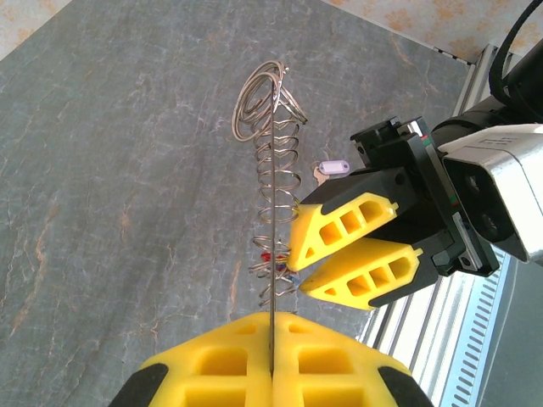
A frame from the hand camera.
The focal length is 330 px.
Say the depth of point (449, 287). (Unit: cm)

46.2 cm.

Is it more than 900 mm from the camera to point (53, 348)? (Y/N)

N

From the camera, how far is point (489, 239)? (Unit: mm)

It's roughly 142 mm from the lens.

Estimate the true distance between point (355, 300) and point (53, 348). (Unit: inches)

Straight line: 15.5 in.

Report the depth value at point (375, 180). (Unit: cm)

The camera is 17.1 cm from point (375, 180).

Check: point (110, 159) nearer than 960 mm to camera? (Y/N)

Y

